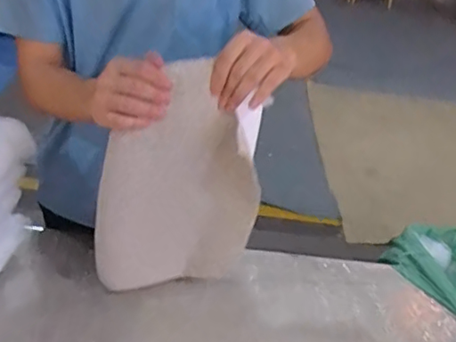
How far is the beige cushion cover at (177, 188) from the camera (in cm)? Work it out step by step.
Edges: (177, 60), (177, 278)
True span ≈ 31.7 cm
Span in pixels = 278 − 60 = 218 px
Focal length ≈ 560 px
Depth = focal length × true span / span in pixels = 560 × 31.7 / 218 = 81.4 cm
